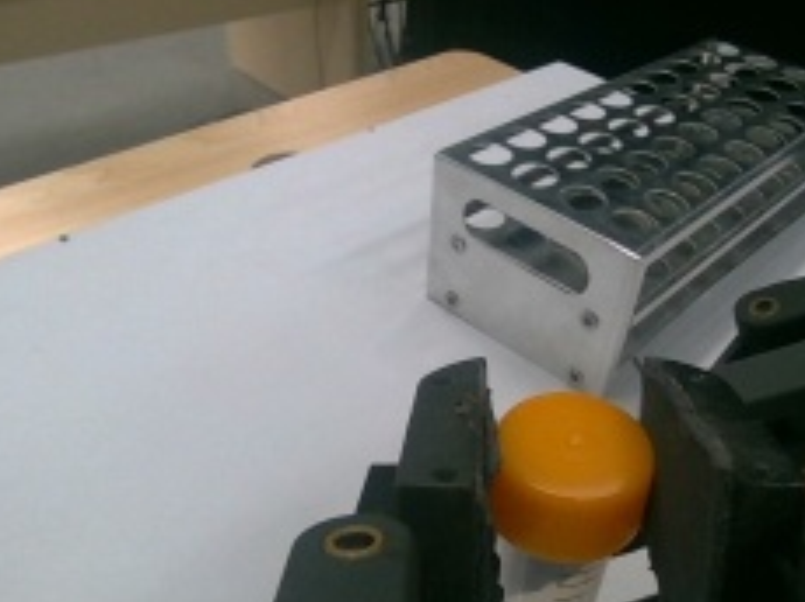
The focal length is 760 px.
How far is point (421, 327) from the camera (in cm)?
34.8
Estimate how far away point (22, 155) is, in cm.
172.9
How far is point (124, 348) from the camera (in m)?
0.319
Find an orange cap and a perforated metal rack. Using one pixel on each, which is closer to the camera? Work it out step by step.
Orange cap: at (572, 488), depth ≈ 9.1 cm
Perforated metal rack: at (614, 197), depth ≈ 29.8 cm
Comparison: 9.1 < 29.8
Closer to the camera: orange cap
